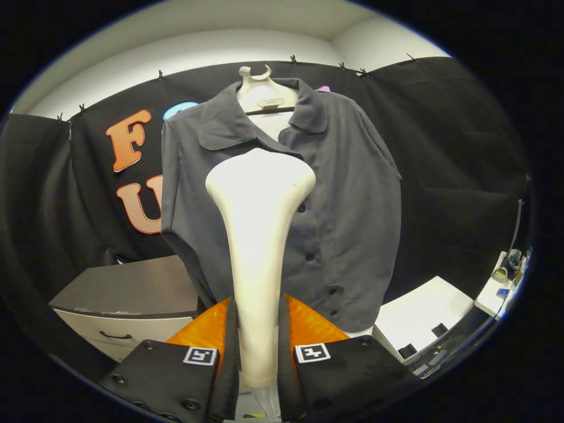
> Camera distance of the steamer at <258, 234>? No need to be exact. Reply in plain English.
The steamer at <258, 234> appears at a camera distance of 13 cm.
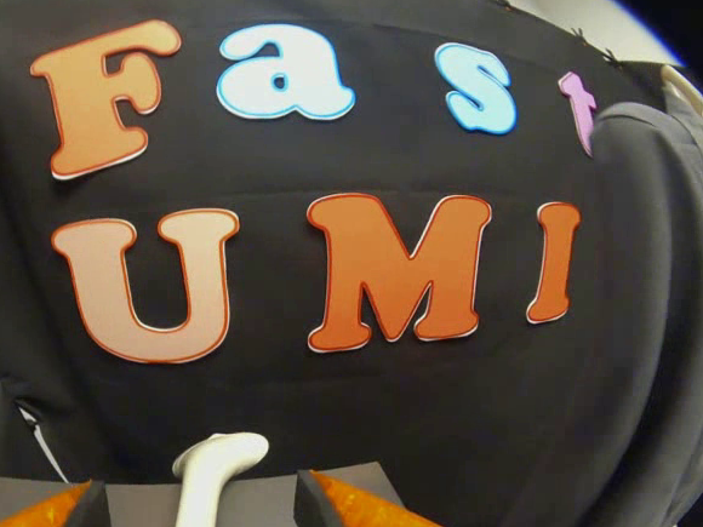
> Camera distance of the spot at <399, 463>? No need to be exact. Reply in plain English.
The spot at <399, 463> appears at a camera distance of 85 cm.
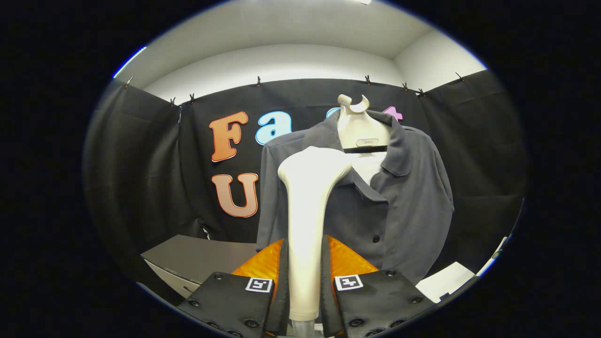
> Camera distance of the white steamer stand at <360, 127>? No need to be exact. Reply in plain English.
The white steamer stand at <360, 127> appears at a camera distance of 29 cm.
